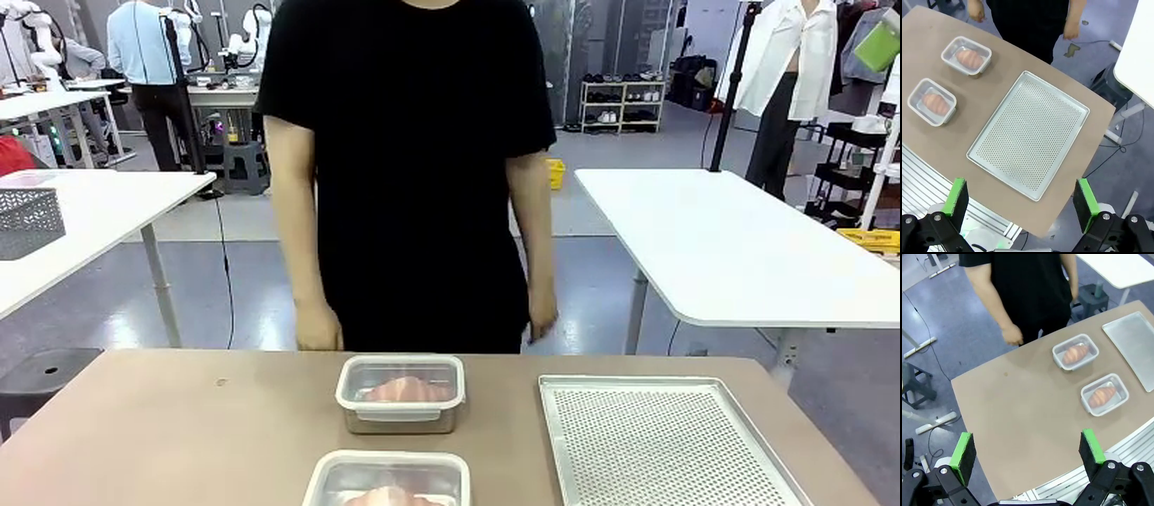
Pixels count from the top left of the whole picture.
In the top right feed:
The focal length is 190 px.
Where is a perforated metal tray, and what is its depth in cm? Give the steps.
Location: (1027, 134)
Edges: (1000, 180), (1058, 89)
Span in pixels = √((1058 − 1000)² + (180 − 89)²) = 108 px
True span ≈ 40.9 cm
Depth = focal length × true span / span in pixels = 190 × 40.9 / 108 = 72.0 cm
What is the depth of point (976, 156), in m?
0.671
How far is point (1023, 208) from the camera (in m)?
0.643
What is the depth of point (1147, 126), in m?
1.643
